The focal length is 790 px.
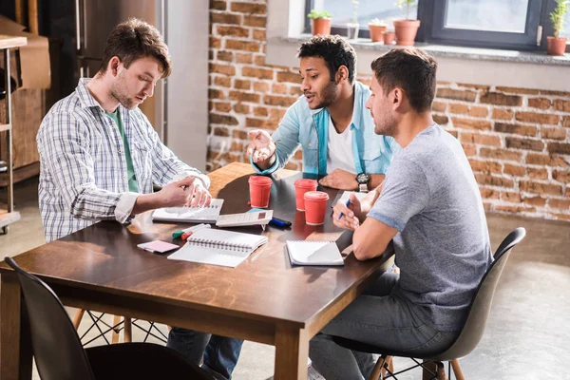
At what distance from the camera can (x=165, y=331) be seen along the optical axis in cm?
336

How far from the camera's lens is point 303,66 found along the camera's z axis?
3.37m

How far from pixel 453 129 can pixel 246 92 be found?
1510 millimetres

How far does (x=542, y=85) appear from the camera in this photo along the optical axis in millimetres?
5035

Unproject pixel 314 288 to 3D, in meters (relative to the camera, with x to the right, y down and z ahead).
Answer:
(0.08, 0.25, 2.03)

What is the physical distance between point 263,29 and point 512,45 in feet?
5.62

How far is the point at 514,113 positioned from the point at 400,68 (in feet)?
9.92

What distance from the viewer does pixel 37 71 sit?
5.32 metres

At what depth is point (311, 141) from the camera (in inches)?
133

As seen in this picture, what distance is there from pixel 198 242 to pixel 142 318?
0.38m

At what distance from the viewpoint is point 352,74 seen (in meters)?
3.40

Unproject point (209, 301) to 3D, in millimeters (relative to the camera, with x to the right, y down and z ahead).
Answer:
(-183, 270, 1905)

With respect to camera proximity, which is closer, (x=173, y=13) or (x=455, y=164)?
(x=455, y=164)

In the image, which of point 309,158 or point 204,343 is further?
point 309,158

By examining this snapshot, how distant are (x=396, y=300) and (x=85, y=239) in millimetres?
938

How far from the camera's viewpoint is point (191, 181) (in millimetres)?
2514

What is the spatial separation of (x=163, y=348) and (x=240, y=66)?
12.3 feet

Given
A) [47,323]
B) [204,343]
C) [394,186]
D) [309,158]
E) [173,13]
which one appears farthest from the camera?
[173,13]

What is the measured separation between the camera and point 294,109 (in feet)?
11.2

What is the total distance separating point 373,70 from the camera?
2.46 metres

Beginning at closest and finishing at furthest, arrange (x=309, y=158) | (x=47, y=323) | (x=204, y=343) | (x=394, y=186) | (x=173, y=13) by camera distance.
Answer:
(x=47, y=323) < (x=394, y=186) < (x=204, y=343) < (x=309, y=158) < (x=173, y=13)

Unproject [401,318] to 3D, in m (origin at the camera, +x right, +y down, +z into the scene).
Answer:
(0.34, 0.37, 2.28)

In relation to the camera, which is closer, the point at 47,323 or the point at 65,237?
the point at 47,323
